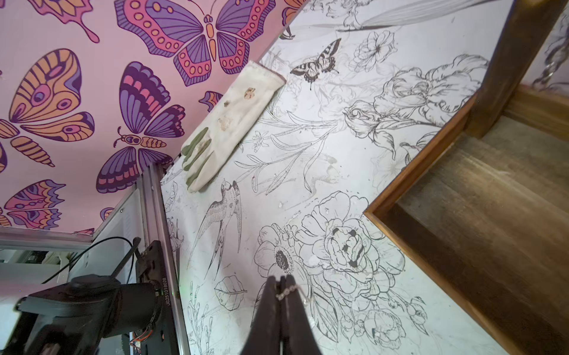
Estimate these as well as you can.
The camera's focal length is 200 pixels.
At what distance from the camera does the spot at pixel (x=106, y=79) appear?
37.6 centimeters
Who's closer to the camera, the spot at pixel (x=272, y=223) or the spot at pixel (x=195, y=220)?
The spot at pixel (x=272, y=223)
please estimate depth for the spot at pixel (x=365, y=85)
26.6 centimeters
What is the distance between the camera and the spot at pixel (x=436, y=21)?
24.3 centimeters
Need depth of the spot at pixel (x=151, y=309) from the camera.
31.3 centimeters
